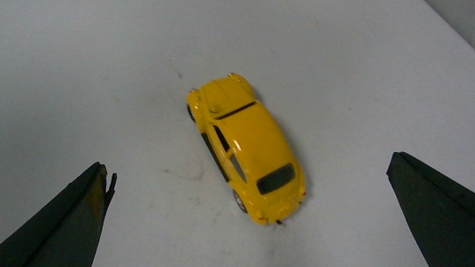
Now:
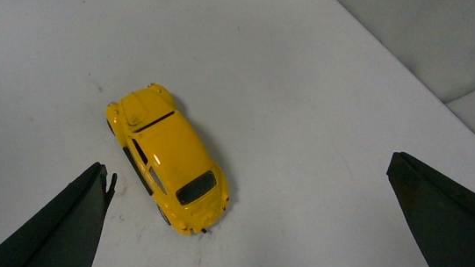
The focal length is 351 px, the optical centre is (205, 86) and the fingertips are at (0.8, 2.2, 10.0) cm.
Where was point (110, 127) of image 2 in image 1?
[189, 113]
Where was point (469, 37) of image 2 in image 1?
out of view
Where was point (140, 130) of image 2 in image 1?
[223, 117]
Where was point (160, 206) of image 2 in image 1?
[237, 194]
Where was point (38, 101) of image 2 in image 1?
[122, 83]
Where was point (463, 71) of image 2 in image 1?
out of view
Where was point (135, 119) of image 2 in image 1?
[217, 107]
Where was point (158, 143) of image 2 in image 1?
[240, 131]
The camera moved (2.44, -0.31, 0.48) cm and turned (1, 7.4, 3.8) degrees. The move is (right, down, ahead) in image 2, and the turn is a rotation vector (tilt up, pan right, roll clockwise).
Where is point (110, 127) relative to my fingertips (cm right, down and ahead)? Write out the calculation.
Same point in image 1: (189, 113)
Lens distortion: small
With the camera's turn undone = (189, 113) rotated by (-1, -7.4, -3.8) degrees = (145, 122)
Disparity in x = 145 - 110 = 35 px
Pixels from centre = 145 - 205 = -60 px
Depth = (focal length · move right - pixels from centre · move ahead) / disparity = (351 · 2.44 - (-60) · 0.48) / 35 = (856.44 - (-28.8)) / 35 = 885.24 / 35 = 25.3 cm
Right of the camera = (x - centre x) · depth / focal length = (110 - 205) · 25.3 / 351 = -6.8 cm
Down from the camera = (y - centre y) · depth / focal length = (127 - 86) · 25.3 / 351 = 3.0 cm
Offset = (right, down, depth) - fingertips = (-6.8, 3.0, 25.3) - (0.8, 2.2, 10.0) = (-7.6, 0.8, 15.3) cm
Between the fingers? no
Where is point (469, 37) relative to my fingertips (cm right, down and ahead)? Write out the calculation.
Same point in image 1: out of view, so can't triangulate
Estimated depth ≈ 25.6 cm
Right of the camera ≈ 19.5 cm
Down from the camera ≈ -3.7 cm
Offset = (right, down, depth) - fingertips = (19.5, -3.7, 25.6) - (0.8, 2.2, 10.0) = (18.7, -5.9, 15.6) cm
Between the fingers? no
